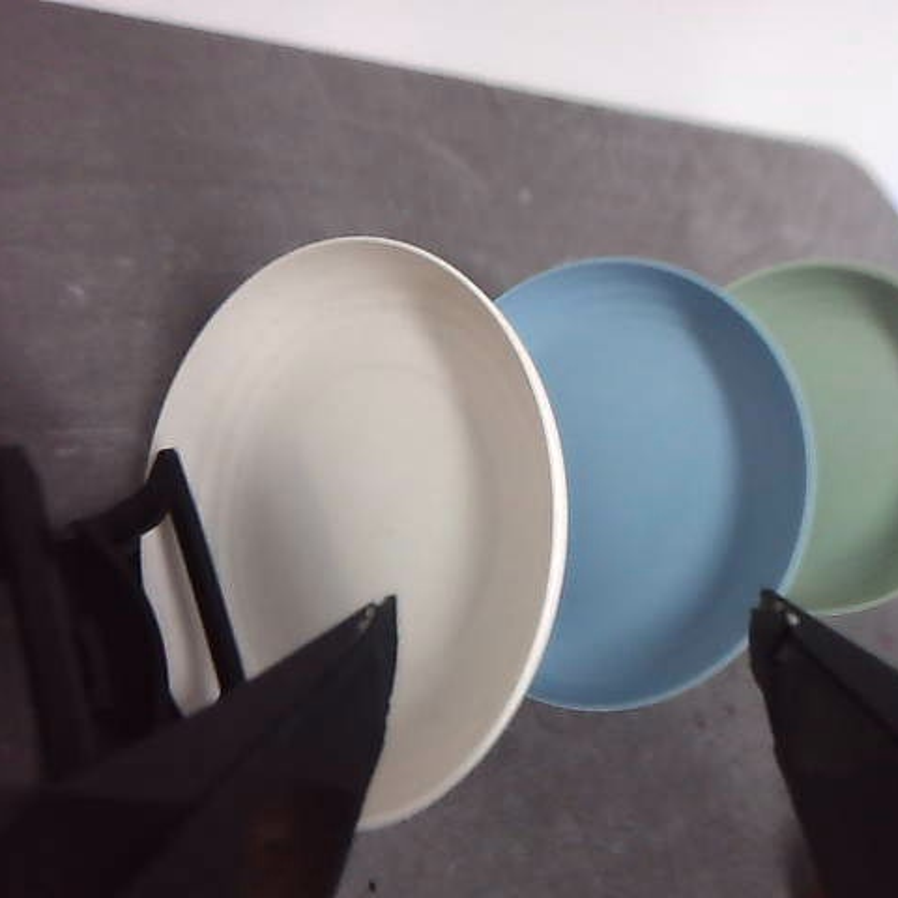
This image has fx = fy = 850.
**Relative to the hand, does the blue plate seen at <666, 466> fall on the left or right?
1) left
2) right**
2)

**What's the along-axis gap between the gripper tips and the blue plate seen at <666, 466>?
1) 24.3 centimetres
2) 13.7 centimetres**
1)

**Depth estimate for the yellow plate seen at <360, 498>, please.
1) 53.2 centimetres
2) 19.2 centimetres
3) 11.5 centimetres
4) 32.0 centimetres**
4)

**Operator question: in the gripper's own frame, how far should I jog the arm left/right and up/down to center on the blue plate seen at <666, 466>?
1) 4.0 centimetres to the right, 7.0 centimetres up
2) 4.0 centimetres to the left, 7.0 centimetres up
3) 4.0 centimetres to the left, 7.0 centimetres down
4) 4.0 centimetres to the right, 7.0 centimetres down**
4)

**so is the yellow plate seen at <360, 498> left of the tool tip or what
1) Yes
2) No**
1)

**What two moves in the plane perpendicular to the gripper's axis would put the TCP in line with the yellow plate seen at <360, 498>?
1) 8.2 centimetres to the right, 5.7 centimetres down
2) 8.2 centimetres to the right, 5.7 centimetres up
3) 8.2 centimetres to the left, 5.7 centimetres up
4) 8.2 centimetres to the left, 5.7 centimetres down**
4)

